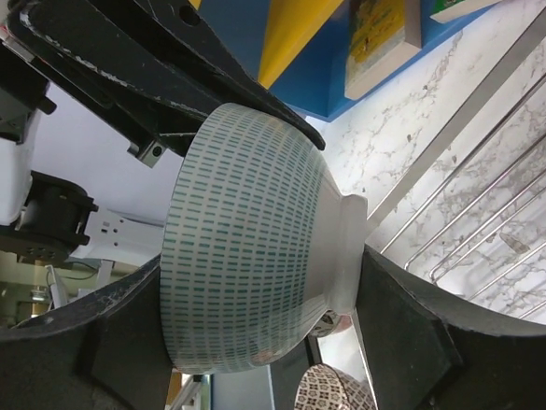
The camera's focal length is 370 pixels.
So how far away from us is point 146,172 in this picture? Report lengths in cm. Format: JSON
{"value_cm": 84.0}
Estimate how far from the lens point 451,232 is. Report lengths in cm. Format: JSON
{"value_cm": 34.8}
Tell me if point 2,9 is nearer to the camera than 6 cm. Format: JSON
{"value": false}
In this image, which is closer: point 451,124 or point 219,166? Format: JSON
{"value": "point 219,166"}
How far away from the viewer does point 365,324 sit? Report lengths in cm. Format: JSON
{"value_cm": 12.4}
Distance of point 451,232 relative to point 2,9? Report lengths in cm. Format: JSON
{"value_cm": 36.0}
